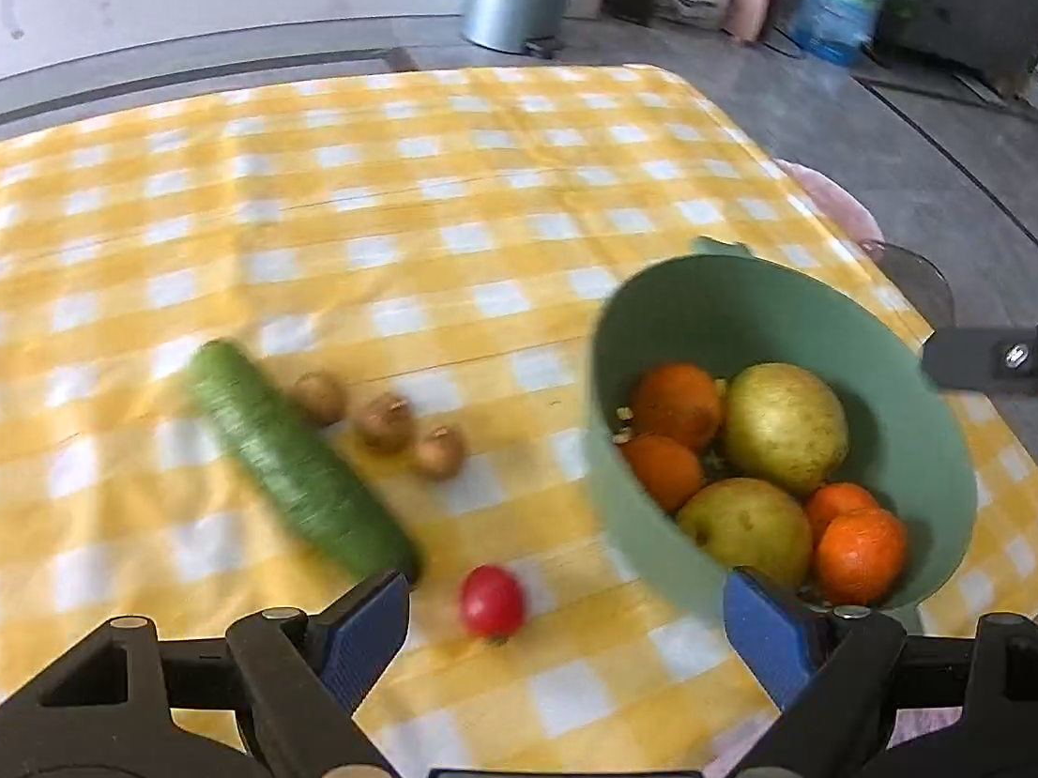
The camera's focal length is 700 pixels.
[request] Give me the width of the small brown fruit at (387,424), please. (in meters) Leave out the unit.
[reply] 0.03
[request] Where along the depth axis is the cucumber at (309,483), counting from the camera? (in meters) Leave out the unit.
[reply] 0.27
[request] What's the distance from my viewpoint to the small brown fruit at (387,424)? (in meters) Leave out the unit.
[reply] 0.31
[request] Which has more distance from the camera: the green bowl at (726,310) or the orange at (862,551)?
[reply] green bowl
